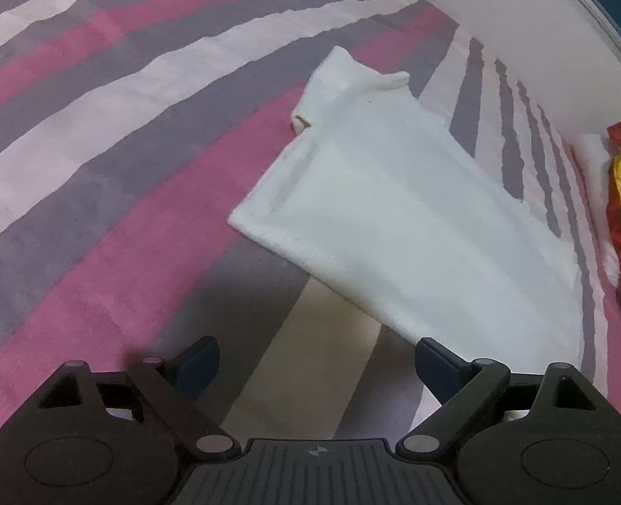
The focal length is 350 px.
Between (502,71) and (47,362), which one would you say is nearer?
(47,362)

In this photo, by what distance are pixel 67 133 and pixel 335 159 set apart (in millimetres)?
184

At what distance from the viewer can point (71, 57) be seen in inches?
7.56

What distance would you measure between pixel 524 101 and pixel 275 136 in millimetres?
897

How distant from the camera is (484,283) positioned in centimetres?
27.4

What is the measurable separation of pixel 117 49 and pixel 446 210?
0.310 m

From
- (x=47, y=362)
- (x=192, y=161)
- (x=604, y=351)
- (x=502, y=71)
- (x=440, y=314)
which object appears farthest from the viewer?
(x=502, y=71)

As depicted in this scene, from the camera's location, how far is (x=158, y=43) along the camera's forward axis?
0.779 ft

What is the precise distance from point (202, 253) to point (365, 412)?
0.387 ft

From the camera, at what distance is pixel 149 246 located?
161mm

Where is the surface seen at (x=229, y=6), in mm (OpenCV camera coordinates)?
(-92, -274, 316)

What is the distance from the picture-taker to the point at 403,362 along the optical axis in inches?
7.77

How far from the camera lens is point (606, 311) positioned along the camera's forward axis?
1.467ft

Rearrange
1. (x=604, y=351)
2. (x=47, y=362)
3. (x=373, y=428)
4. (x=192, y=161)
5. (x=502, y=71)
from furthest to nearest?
(x=502, y=71) → (x=604, y=351) → (x=192, y=161) → (x=373, y=428) → (x=47, y=362)

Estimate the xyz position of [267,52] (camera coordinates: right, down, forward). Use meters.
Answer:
(-0.041, -0.188, 0.293)

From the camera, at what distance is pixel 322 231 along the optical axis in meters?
0.213

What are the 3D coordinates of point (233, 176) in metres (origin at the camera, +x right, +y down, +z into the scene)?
(-0.046, -0.046, 0.206)

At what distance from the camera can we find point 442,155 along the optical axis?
1.116 ft

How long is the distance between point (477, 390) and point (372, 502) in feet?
0.160

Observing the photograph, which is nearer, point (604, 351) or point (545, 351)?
point (545, 351)

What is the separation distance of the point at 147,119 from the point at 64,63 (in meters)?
0.097

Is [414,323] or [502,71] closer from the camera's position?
[414,323]

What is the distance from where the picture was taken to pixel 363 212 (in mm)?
238
